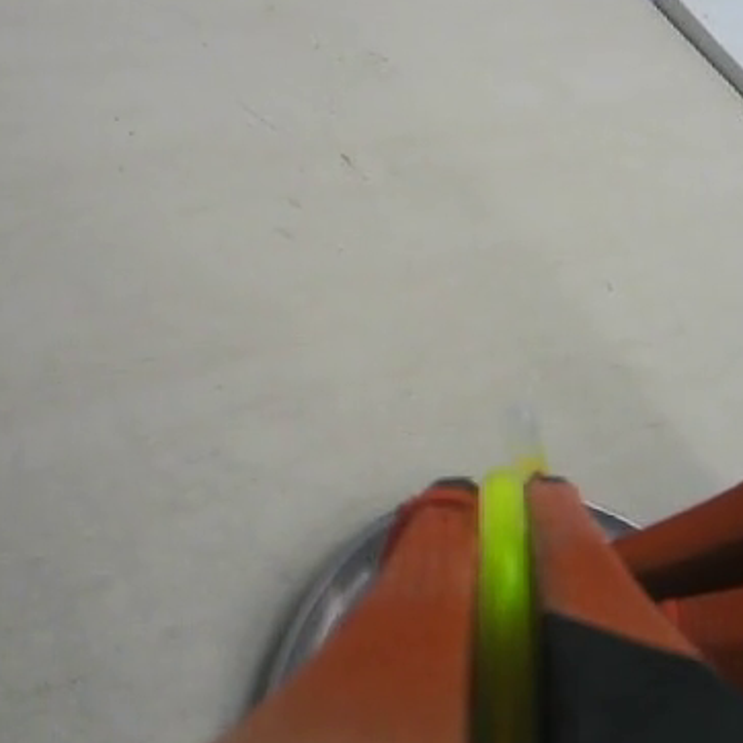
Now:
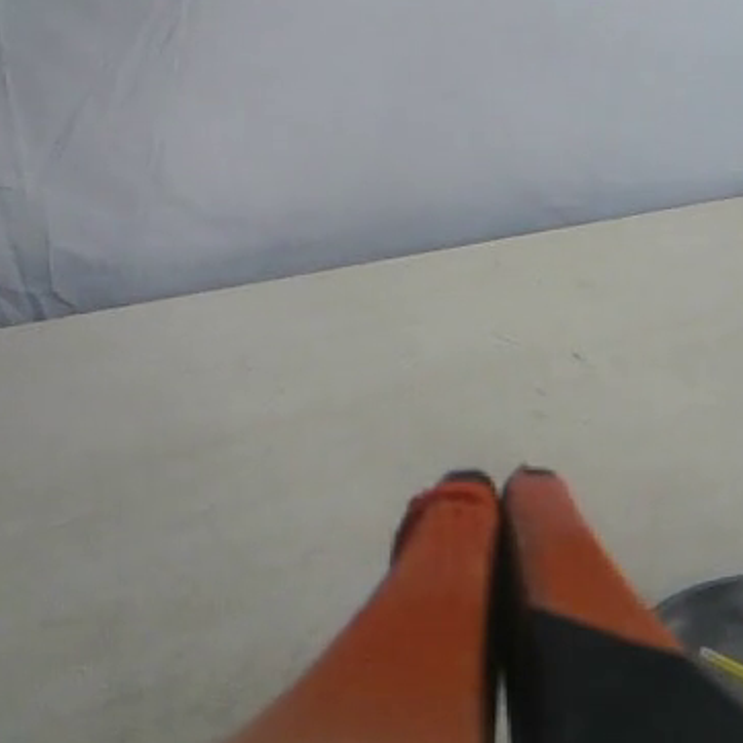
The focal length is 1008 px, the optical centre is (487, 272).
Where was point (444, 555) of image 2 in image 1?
on the gripper
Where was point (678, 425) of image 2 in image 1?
[450, 270]
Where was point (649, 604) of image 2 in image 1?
[374, 504]
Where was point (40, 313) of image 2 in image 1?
out of view
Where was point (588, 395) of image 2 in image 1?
[352, 213]
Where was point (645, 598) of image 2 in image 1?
[370, 496]
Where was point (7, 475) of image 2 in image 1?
out of view
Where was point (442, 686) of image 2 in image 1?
on the gripper
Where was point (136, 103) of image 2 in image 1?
out of view
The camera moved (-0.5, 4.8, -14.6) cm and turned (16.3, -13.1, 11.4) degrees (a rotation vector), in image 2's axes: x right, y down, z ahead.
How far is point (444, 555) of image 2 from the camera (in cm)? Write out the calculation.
Same point in image 1: it moves with the camera, so can't triangulate
Depth ≈ 9.4 cm
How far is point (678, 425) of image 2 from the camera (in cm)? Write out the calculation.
Same point in image 1: (450, 270)
Lens distortion: small
Without the rotation = (450, 270) rotated by (-16.3, 13.1, -11.4) degrees = (717, 551)
Shift in y = 551 − 425 = 126 px
Pixels from centre = 551 − 272 = 279 px
Depth = (focal length × move down − pixels from centre × move ahead) / shift = (1008 × 4.8 − 279 × (-14.6)) / 126 = (4838.4 − (-4073.4)) / 126 = 8911.8 / 126 = 70.7 cm
